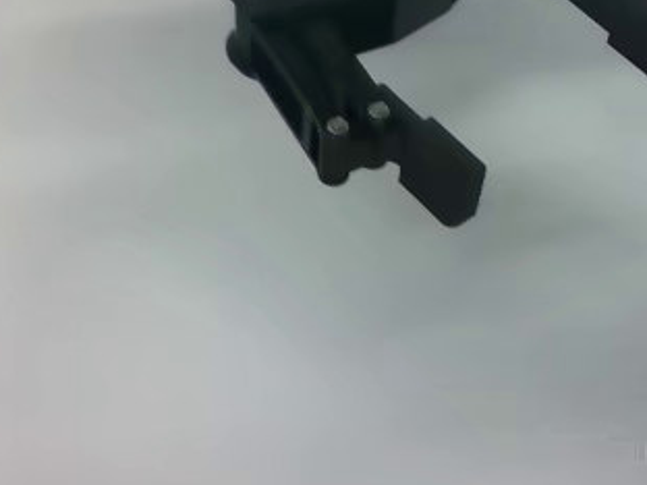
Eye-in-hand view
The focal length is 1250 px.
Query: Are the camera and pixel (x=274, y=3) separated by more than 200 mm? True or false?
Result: True.
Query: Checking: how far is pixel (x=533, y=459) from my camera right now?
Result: About 346 mm.
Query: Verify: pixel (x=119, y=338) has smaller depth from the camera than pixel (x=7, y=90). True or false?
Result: True.
